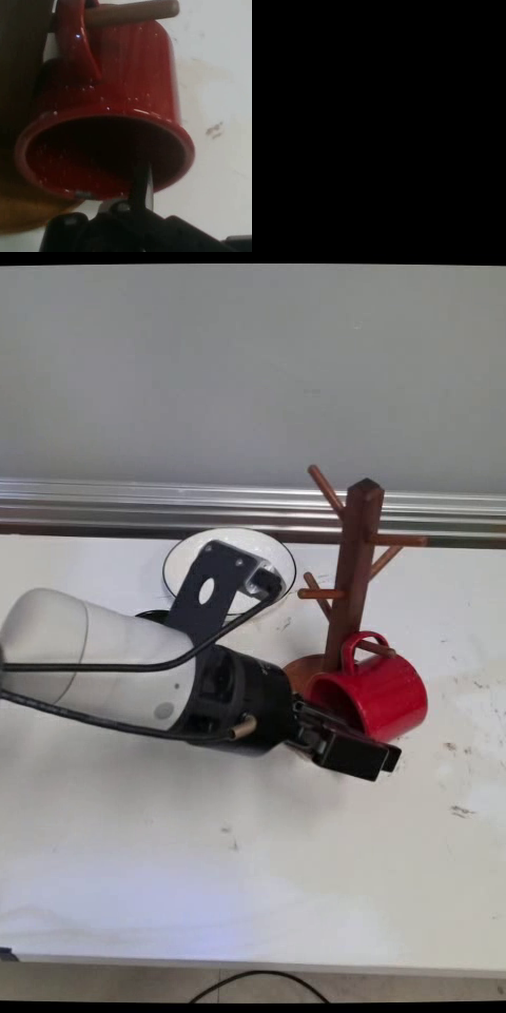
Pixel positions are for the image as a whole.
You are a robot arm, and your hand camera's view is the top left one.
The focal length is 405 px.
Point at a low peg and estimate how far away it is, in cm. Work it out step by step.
Position in the image: (132, 10)
Edge pixels: (84, 17), (179, 8)
Size in pixels = √((179 - 84)² + (17 - 8)²) = 95 px
Real size ≈ 4.7 cm
Depth = focal length · real size / size in pixels = 405 · 4.7 / 95 = 20.0 cm
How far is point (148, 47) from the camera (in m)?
0.237
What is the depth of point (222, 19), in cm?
45.9
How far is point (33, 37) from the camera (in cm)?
19.5
